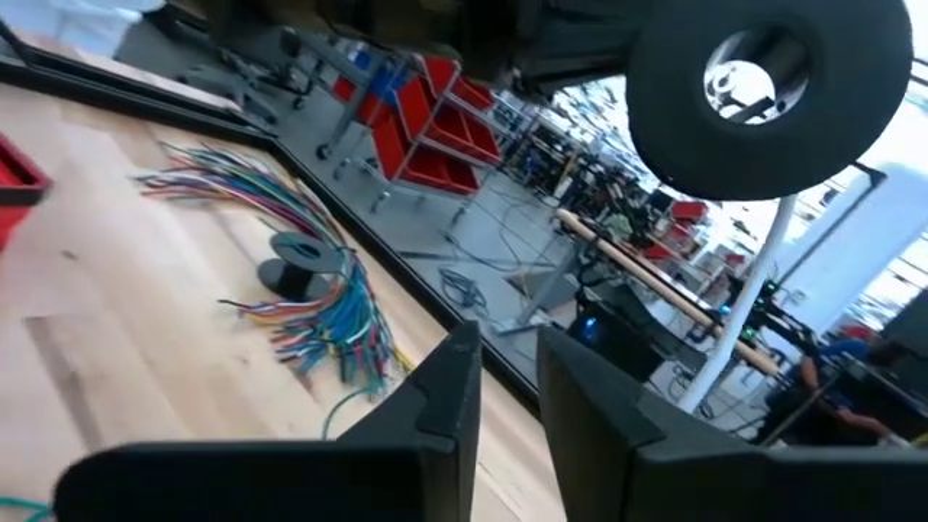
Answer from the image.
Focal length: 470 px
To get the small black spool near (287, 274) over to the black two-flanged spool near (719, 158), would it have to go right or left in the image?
right
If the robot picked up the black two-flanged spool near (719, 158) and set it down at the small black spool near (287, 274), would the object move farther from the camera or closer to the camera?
farther
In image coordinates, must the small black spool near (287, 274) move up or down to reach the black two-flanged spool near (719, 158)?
up
